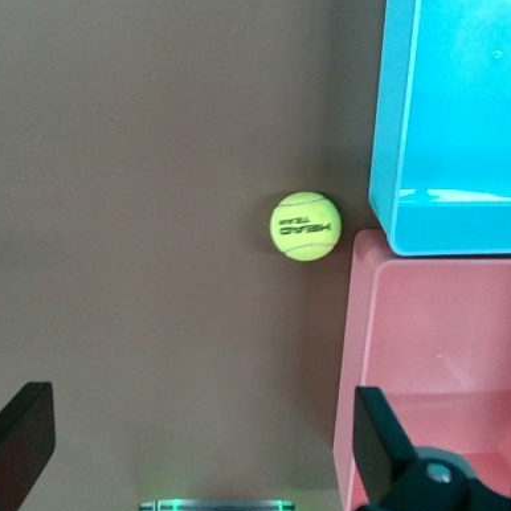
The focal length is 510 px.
- Estimate the left/right move needed to align the gripper with the tennis ball at <305, 219>.
[A] left: 75 millimetres [B] right: 75 millimetres
- [B]
- Relative to the claw's center line in the wrist camera, how far up or down is the tennis ball at <305, 219>?
- up: 13 millimetres
